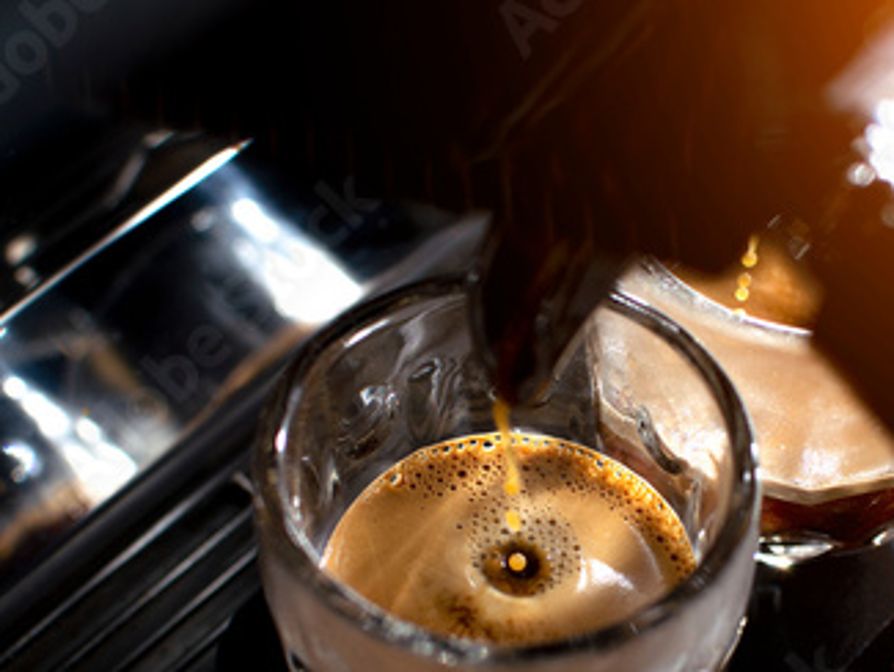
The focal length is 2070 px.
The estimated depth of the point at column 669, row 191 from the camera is 21 cm.
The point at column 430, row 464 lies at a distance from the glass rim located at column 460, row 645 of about 6 cm.
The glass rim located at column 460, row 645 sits 24 cm from the camera.
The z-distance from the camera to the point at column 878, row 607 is 30 cm.
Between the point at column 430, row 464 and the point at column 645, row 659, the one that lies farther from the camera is the point at column 430, row 464.
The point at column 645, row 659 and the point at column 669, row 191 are 6 cm apart.
